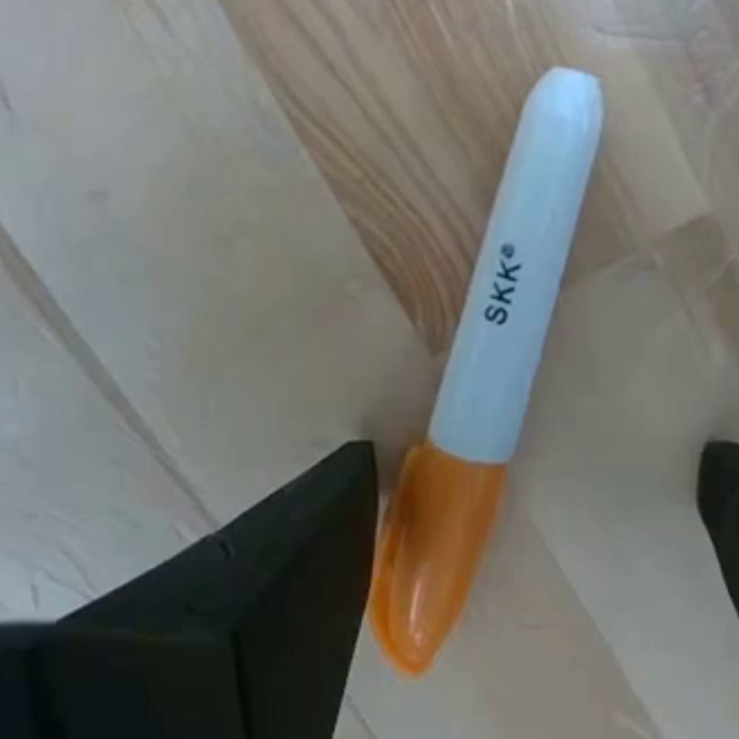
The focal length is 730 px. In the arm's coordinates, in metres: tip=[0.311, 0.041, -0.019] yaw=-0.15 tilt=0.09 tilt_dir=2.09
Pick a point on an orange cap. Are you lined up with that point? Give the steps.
Orange cap: at (441, 542)
Spot straight below the gripper: (541, 462)
Error right in the image ≈ -0.013 m
Error up in the image ≈ -0.005 m
Image right, in the arm's axes = (cos(yaw), sin(yaw)) = (cos(-0.15), sin(-0.15)) = (0.989, -0.149)
Image up, in the arm's axes = (-sin(yaw), cos(yaw)) = (0.149, 0.989)
Move = error right × image right + error up × image up = -0.013 × (0.989, -0.149) + (-0.005) × (0.149, 0.989) = (-0.014, -0.003) m
Goal = tip + move = (0.311, 0.041) + (-0.014, -0.003) = (0.297, 0.038) m
Distance to move = √((-0.014)² + (-0.003)²) = 0.014 m
Lined up (within 0.02 m)? 0.014 < 0.02, so yes
